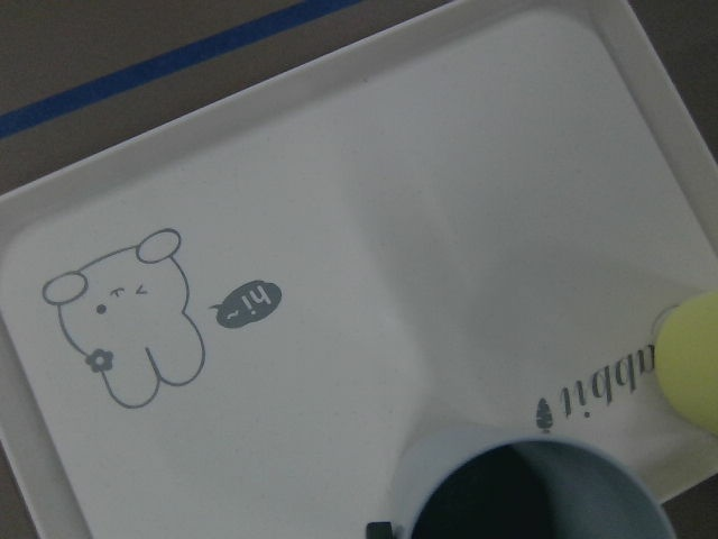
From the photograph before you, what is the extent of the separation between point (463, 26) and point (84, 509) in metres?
0.26

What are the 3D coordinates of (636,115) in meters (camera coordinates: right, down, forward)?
(0.125, -0.071, 0.235)

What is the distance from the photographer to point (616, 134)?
0.766 feet

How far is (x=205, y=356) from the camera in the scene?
0.701 ft

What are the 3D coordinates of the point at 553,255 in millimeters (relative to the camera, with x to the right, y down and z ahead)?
(84, -7, 226)

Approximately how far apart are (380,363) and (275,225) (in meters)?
0.07

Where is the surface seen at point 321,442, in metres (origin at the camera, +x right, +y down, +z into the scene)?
(-0.015, 0.069, 0.212)

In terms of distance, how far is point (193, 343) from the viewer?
0.21 m

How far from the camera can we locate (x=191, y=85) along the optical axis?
0.751ft

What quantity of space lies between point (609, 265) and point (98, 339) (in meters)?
0.22

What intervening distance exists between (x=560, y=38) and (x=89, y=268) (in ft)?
0.75

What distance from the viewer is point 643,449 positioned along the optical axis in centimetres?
21.8

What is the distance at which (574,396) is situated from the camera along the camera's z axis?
0.719 feet

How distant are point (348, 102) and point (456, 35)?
5.8 cm

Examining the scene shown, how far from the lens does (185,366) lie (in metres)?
0.21

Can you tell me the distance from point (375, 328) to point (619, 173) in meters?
0.13

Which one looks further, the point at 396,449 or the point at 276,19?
the point at 276,19

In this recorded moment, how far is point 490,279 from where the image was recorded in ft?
0.73

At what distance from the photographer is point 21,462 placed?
7.94 inches
